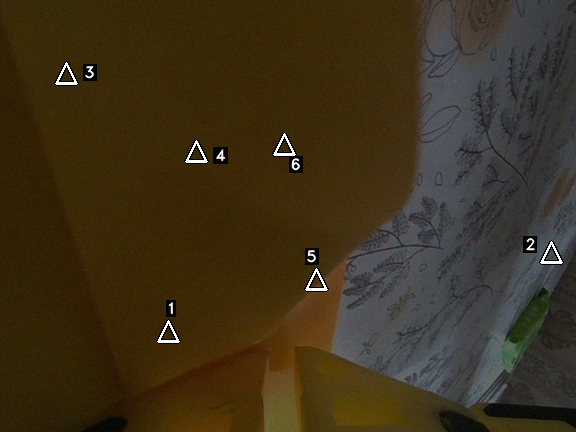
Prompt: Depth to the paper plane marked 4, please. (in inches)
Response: 2.4 inches

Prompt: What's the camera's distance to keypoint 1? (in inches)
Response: 2.8 inches

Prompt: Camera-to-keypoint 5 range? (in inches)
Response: 3.9 inches

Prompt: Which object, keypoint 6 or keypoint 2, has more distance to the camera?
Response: keypoint 2

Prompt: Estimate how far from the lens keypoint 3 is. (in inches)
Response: 1.8 inches

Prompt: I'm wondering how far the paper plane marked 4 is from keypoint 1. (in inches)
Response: 1.2 inches

